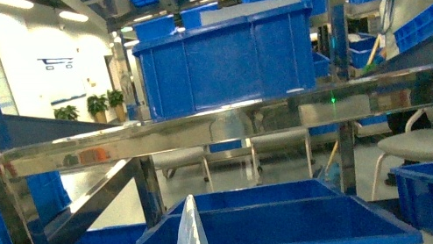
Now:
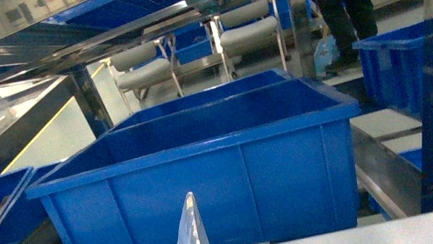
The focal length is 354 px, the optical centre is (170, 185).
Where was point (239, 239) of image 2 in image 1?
out of view
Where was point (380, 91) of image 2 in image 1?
[416, 215]
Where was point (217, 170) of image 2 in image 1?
out of view
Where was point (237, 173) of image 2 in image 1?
out of view
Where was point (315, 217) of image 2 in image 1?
out of view
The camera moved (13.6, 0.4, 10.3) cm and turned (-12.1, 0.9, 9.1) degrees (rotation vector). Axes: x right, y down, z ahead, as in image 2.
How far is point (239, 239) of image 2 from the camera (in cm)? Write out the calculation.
In image 1: out of view, so can't triangulate
Estimated depth ~ 50.6 cm
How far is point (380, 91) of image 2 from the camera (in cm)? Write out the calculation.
In image 1: (416, 215)
Lens distortion: small
With the camera's turn undone = (416, 215) rotated by (12.1, -0.9, -9.1) degrees = (407, 101)
Disparity in x = 407 - 380 = 27 px
Pixels from centre = 407 - 170 = 237 px
Depth = (focal length * move right - pixels from centre * move ahead) / disparity = (354 * 13.6 - 237 * 10.3) / 27 = (4814.4 - 2441.1) / 27 = 2373.3 / 27 = 87.9 cm
